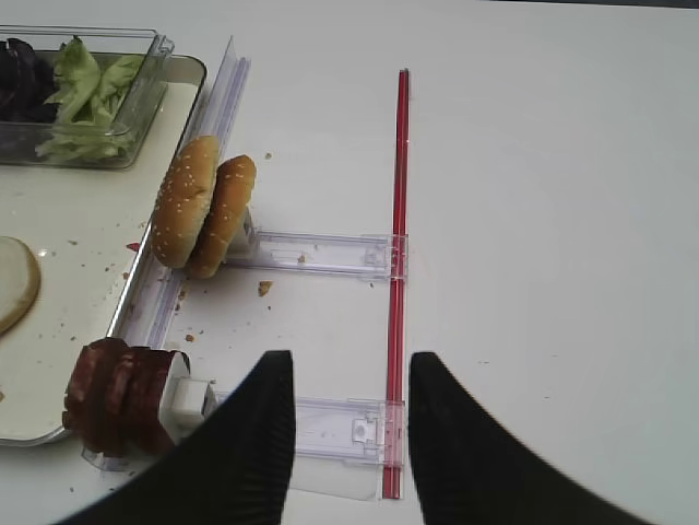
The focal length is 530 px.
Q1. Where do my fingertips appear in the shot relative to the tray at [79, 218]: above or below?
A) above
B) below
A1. B

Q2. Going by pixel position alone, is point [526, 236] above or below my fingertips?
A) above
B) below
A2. A

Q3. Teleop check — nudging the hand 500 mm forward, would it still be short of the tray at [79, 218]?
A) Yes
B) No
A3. B

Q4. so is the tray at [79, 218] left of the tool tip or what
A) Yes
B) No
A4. A

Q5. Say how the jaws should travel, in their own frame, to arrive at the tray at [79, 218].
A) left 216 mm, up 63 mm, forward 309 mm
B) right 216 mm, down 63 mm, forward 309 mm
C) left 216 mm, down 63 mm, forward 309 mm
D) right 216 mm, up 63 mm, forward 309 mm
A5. C

